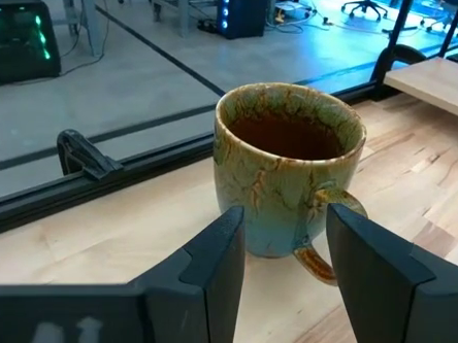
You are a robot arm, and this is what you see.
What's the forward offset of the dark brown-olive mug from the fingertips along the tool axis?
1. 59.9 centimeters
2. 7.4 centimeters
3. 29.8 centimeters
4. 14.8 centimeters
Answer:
2.
